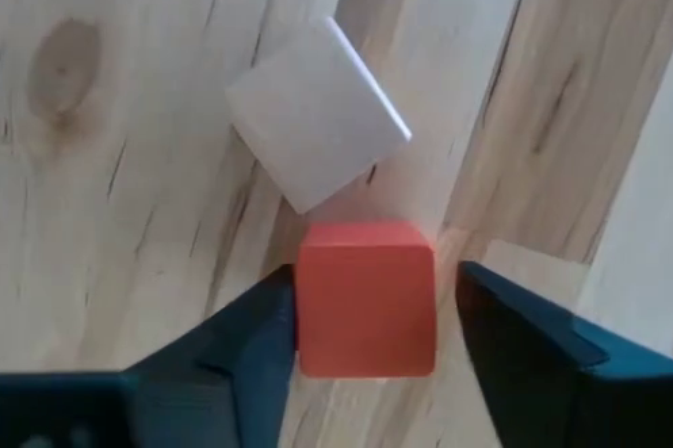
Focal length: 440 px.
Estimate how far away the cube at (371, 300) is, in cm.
9.4
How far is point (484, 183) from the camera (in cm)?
12.1
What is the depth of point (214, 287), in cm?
12.5
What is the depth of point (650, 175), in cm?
12.0
